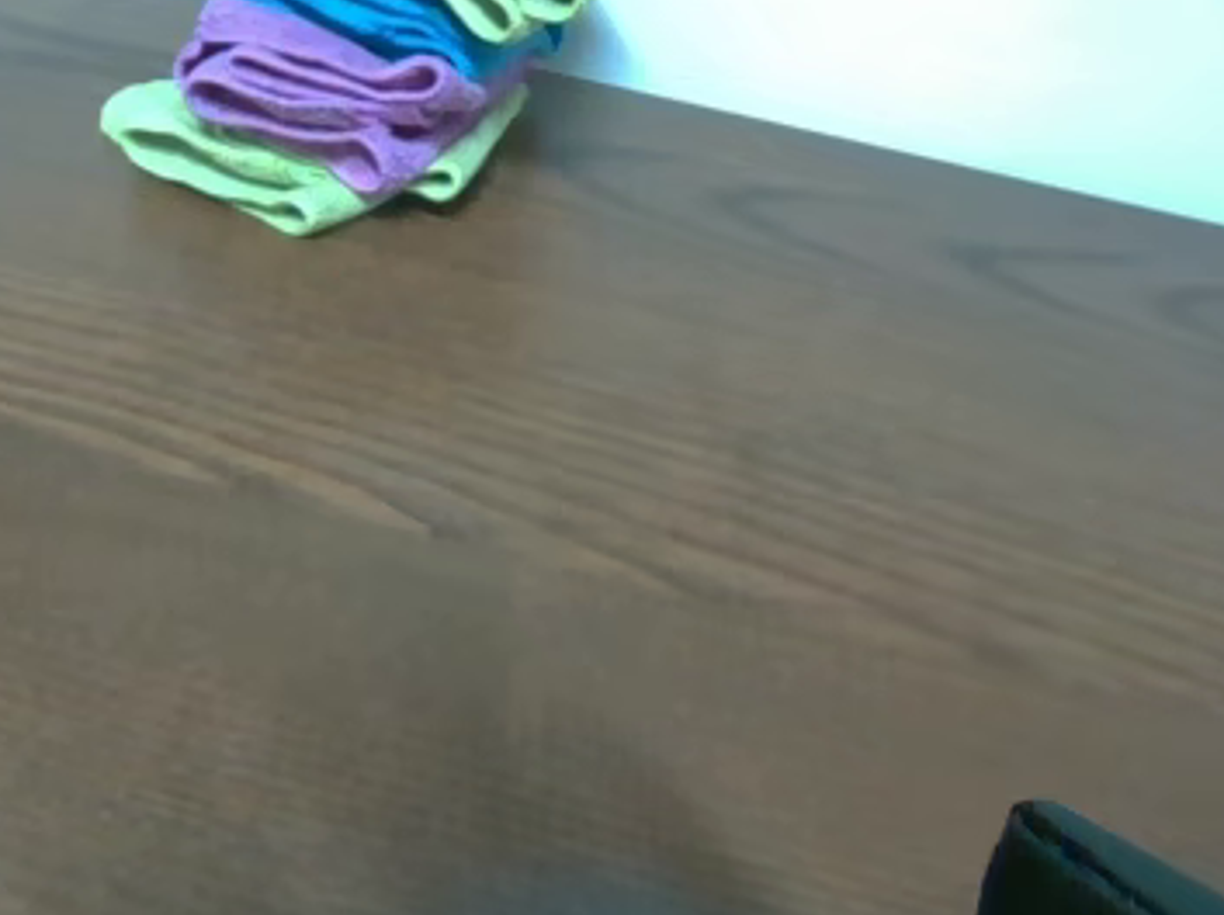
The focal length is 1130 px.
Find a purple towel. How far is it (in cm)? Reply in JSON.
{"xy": [369, 112], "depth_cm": 42.6}
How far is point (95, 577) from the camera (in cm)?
29.9
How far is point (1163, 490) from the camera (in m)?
0.40
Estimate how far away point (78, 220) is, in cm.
42.3
